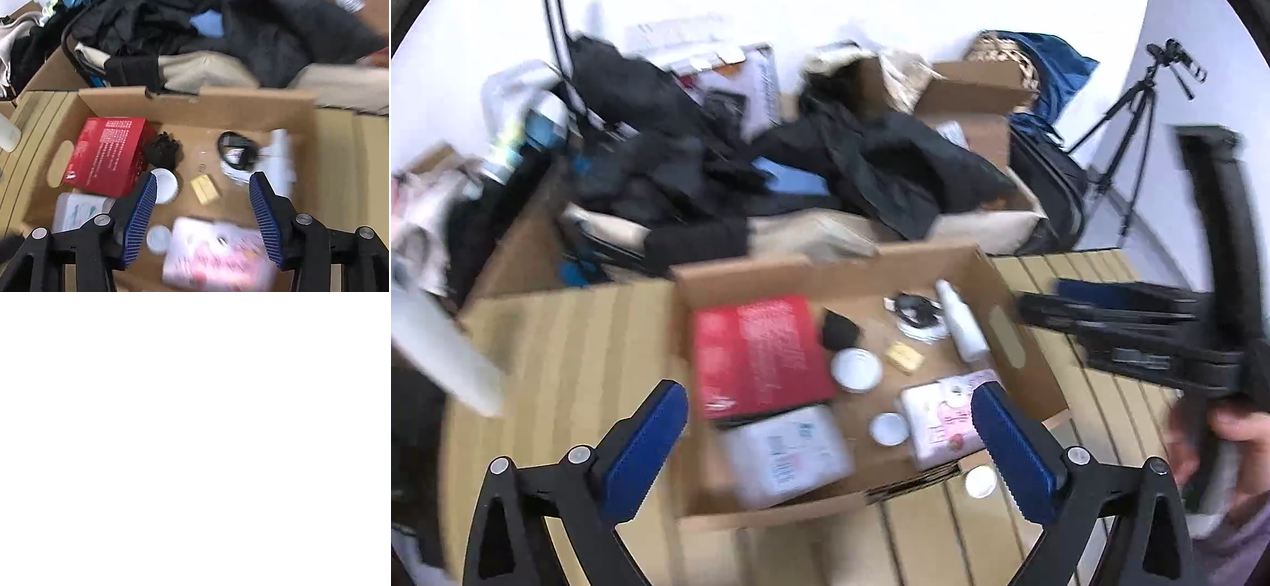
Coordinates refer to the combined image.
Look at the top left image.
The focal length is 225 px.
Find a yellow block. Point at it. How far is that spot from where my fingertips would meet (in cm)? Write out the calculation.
Where the fingertips would meet: pixel (204, 180), depth ≈ 12.9 cm
Yellow block: pixel (205, 188), depth ≈ 23.4 cm
Forward = object depth − fingertip depth = 23.4 − 12.9 = 10.5 cm
Right of the fingertips ≈ 0.2 cm
Down from the fingertips ≈ 3.9 cm
Distance = √(forward² + right² + down²) = √(10.5² + 0.2² + 3.9²) = 11.2 cm
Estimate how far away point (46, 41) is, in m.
0.512
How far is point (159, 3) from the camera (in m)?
0.530
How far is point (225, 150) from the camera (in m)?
0.255
